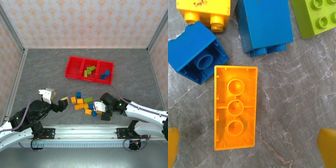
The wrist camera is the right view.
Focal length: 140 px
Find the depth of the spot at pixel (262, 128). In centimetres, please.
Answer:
Around 13.6 cm.
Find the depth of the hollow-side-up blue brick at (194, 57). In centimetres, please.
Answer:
Around 8.1 cm.
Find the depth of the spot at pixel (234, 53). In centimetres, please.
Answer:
Around 12.0 cm.
